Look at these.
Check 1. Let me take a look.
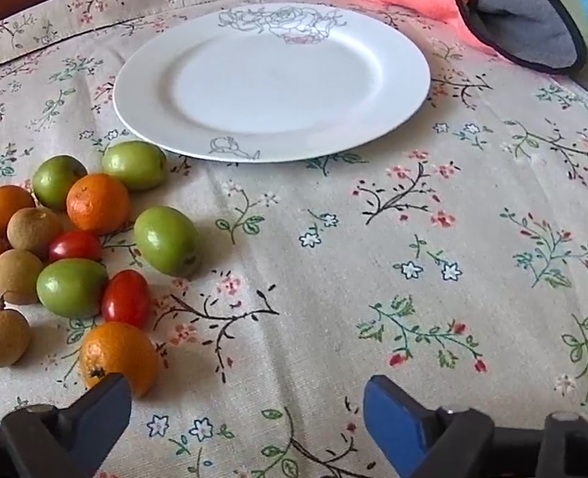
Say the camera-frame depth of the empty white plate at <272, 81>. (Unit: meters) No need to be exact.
0.32 m
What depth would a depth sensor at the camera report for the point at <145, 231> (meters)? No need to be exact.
0.22 m
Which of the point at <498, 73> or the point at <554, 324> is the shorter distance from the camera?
the point at <554, 324>
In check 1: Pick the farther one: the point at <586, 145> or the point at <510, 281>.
the point at <586, 145>
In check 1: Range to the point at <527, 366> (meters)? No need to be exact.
0.19 m
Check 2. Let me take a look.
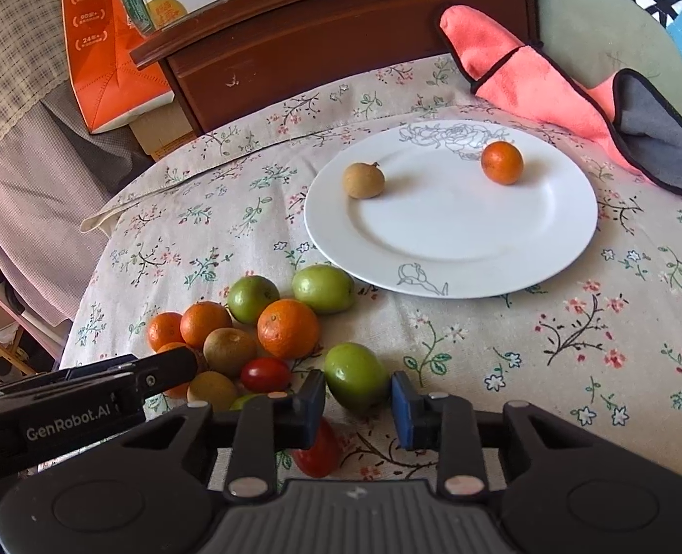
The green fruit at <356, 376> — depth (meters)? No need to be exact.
0.15 m
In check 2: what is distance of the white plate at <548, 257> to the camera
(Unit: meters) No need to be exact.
0.18 m
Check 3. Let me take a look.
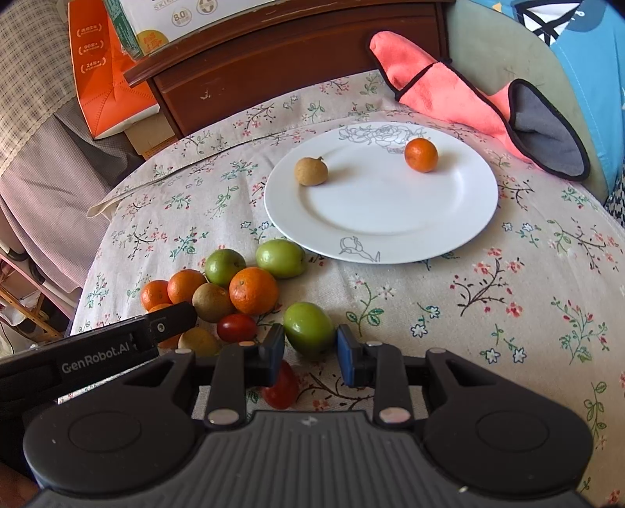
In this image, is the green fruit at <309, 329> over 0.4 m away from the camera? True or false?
false
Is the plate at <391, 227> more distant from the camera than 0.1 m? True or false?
true
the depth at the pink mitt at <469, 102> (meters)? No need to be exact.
0.27 m
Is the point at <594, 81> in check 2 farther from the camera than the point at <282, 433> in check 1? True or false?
true
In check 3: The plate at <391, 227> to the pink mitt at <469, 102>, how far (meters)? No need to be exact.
0.21 m
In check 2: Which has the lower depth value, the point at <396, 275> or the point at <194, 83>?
the point at <396, 275>
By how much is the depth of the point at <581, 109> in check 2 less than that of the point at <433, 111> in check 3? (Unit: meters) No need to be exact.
0.07 m
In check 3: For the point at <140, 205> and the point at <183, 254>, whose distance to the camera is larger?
the point at <140, 205>
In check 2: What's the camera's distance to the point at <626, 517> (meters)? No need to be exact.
0.04 m
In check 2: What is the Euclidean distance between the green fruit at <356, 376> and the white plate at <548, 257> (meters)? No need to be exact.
0.12 m
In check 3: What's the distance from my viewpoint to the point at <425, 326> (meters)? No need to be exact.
0.16 m
